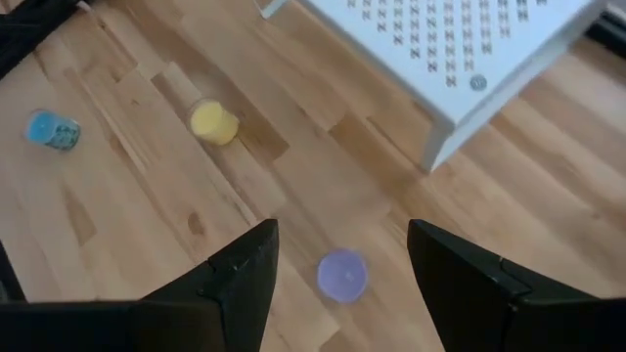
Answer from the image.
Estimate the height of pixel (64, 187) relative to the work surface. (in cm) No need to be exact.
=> 0 cm
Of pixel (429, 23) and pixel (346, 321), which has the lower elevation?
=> pixel (346, 321)
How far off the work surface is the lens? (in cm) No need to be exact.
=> 36 cm
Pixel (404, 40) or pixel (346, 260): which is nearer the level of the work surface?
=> pixel (346, 260)
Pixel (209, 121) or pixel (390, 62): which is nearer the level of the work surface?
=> pixel (209, 121)
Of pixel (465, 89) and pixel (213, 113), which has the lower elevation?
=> pixel (213, 113)
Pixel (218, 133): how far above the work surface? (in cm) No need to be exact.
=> 3 cm
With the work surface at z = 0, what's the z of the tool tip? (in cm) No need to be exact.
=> 25 cm
